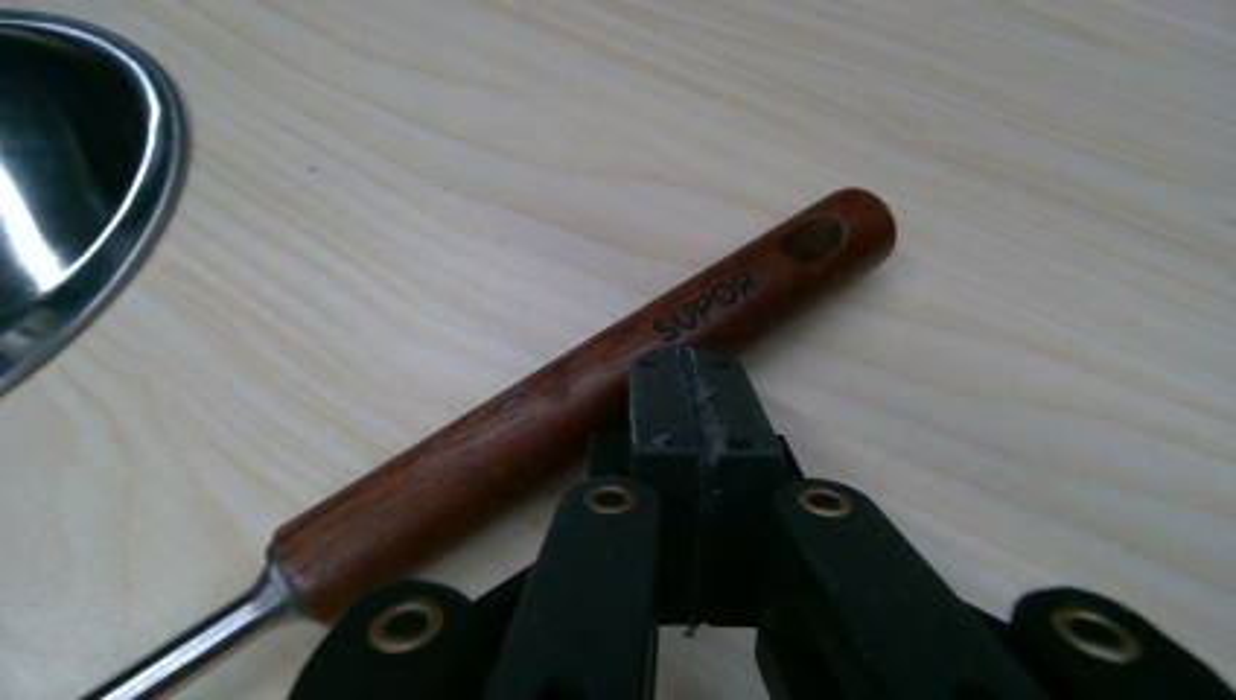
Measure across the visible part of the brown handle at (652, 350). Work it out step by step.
Real size ≈ 11.3 cm
Edge pixels: (292, 582), (881, 204)
Size in the image = √((881 − 292)² + (582 − 204)²) = 700 px
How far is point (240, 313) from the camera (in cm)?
13.4
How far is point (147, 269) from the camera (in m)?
0.14
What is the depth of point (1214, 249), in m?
0.14
